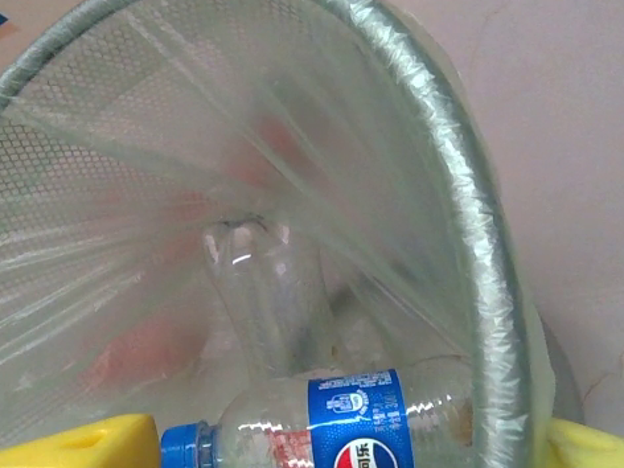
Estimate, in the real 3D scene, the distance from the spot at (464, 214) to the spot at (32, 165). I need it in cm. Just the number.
21.4

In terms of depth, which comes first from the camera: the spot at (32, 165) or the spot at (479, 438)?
spot at (479, 438)

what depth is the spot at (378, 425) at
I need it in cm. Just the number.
21.3

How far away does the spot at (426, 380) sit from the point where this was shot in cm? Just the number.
22.1

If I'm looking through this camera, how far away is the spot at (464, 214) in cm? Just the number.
8.3

